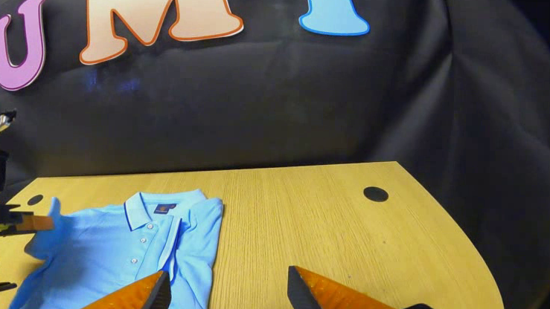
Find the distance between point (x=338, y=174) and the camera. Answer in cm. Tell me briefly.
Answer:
The range from the camera to point (x=338, y=174) is 54.3 centimeters.
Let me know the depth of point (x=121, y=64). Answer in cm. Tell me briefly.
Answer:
Looking through the camera, point (x=121, y=64) is about 39.1 centimeters away.
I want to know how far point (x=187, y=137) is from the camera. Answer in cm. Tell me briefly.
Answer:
In camera coordinates, point (x=187, y=137) has a depth of 50.6 centimeters.
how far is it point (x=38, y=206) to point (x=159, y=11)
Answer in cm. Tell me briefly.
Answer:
Point (x=159, y=11) lies at a distance from point (x=38, y=206) of about 60.8 centimeters.
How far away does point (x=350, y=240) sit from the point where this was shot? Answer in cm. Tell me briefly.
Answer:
Seen from the camera, point (x=350, y=240) lies at a depth of 34.7 centimeters.
